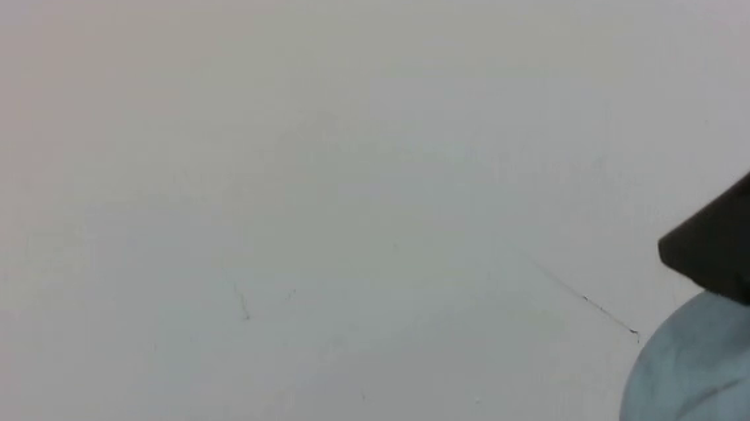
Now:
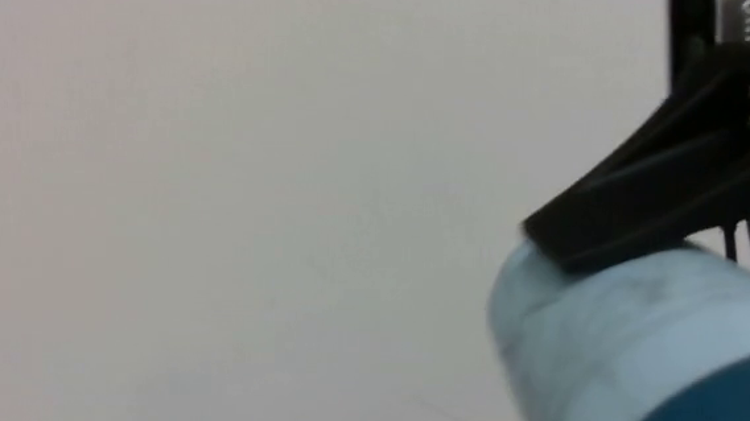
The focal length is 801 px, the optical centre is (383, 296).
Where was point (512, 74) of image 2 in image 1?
out of view
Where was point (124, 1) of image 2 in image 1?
out of view
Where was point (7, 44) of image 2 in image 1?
out of view
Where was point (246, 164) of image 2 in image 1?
out of view
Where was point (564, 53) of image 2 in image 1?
out of view
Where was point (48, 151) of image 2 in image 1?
out of view
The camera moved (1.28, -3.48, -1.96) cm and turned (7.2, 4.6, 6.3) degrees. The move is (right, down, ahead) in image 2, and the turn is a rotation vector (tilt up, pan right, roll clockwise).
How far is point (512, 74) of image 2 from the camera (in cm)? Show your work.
Same point in image 1: out of view, so can't triangulate
Estimated depth ≈ 43.1 cm
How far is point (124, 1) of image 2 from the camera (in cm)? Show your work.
Same point in image 1: out of view, so can't triangulate
Estimated depth ≈ 39.1 cm
